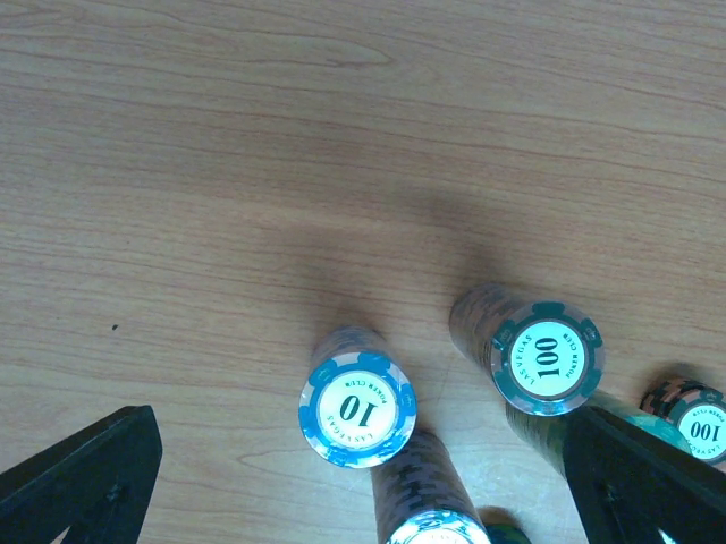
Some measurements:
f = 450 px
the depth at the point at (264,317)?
21.4 cm, roughly.
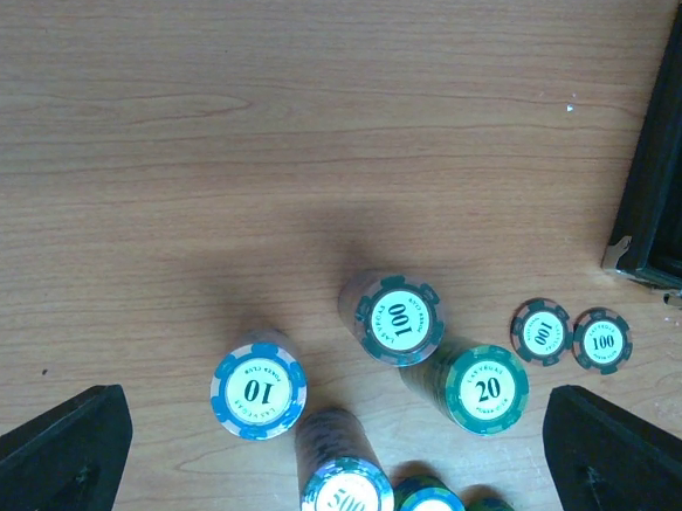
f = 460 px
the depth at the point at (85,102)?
25.0 cm, roughly.
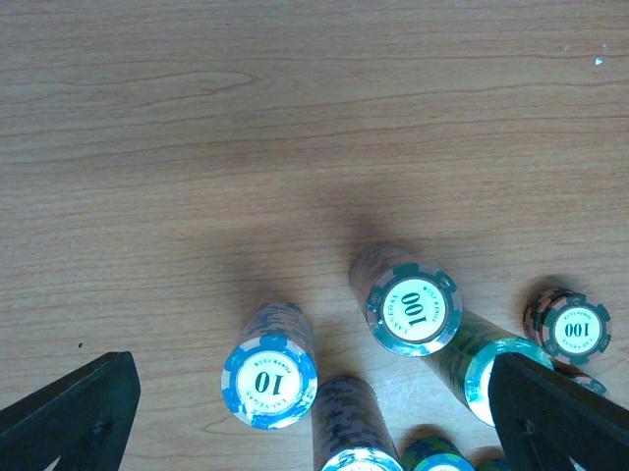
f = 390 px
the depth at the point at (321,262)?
22.4 cm, roughly.
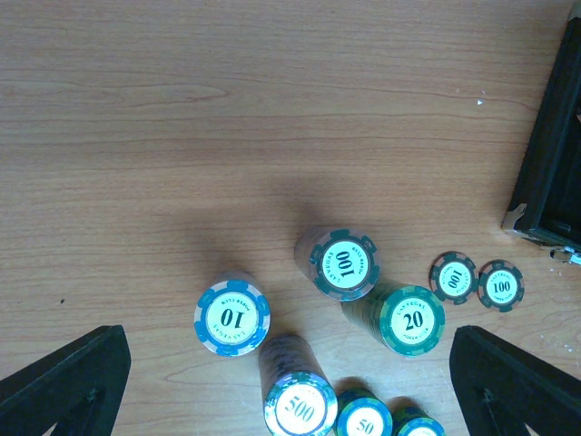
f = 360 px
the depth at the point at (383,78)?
27.4 cm, roughly.
